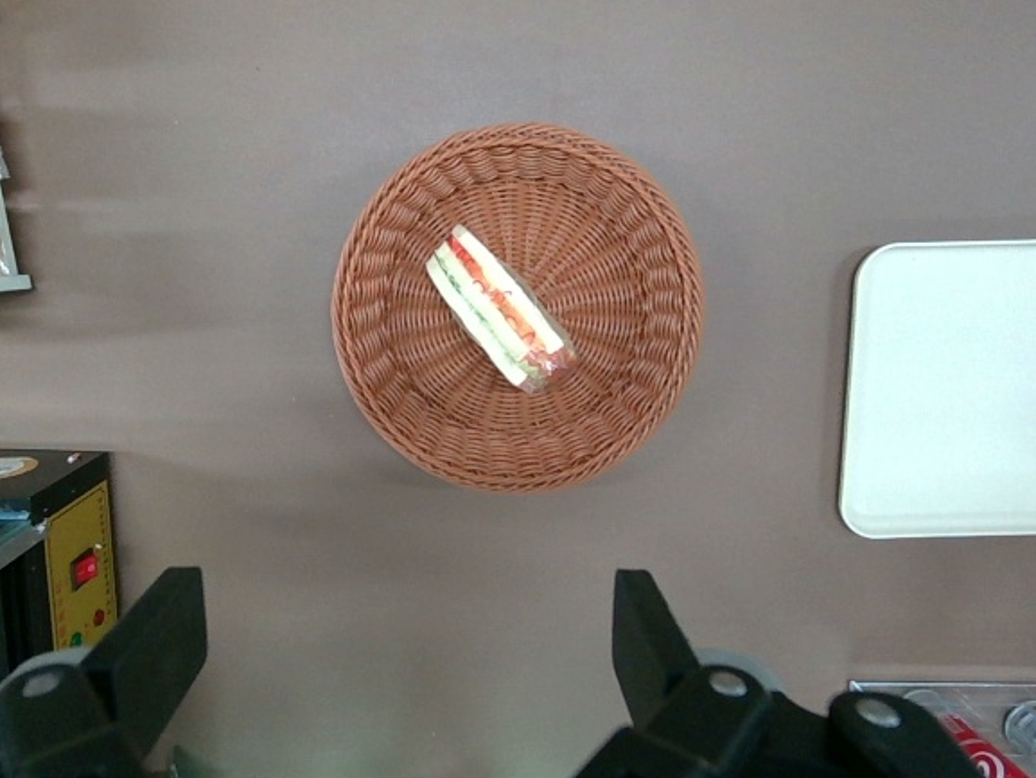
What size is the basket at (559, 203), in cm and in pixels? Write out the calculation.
Real span ≈ 29.0 cm
Edge pixels: (333, 308), (701, 308)
Span in the image = 701 - 333 = 368 px
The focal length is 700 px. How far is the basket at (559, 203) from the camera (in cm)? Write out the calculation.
Depth = focal length * real span / span in the image = 700 * 29.0 / 368 = 55.2 cm
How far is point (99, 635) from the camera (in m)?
0.607
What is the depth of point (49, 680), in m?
0.105
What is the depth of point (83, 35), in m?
0.571
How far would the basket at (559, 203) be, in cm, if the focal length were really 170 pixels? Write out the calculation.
Depth = focal length * real span / span in the image = 170 * 29.0 / 368 = 13.4 cm
